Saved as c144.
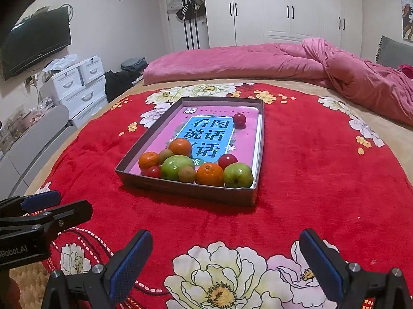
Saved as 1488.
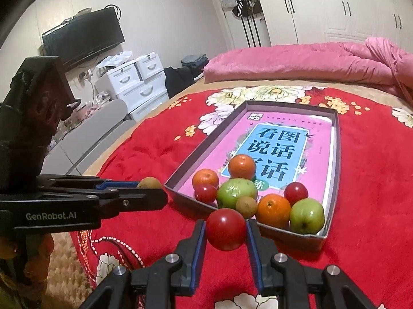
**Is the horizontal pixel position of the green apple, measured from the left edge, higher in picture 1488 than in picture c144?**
yes

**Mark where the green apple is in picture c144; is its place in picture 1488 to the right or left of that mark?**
right

